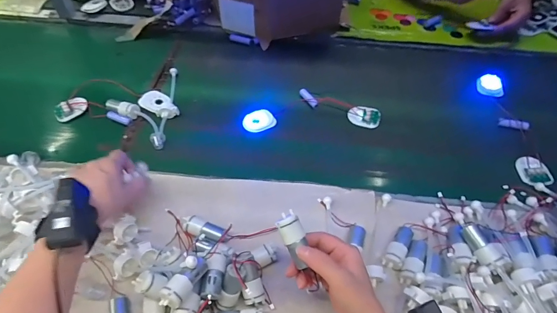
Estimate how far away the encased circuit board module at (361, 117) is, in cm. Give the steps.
Edges: (346, 114), (380, 120)
Actual size ≈ 6.5 cm
Apparent size = √((380 − 346)² + (120 − 114)²) = 35 px
Focal length ≈ 350 px
Distance = focal length × actual size / apparent size = 350 × 6.5 / 35 = 65.0 cm
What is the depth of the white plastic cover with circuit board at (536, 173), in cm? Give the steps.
Edges: (516, 171), (550, 171)
Actual size ≈ 5.7 cm
Apparent size = 550 − 516 = 34 px
Distance = focal length × actual size / apparent size = 350 × 5.7 / 34 = 58.7 cm
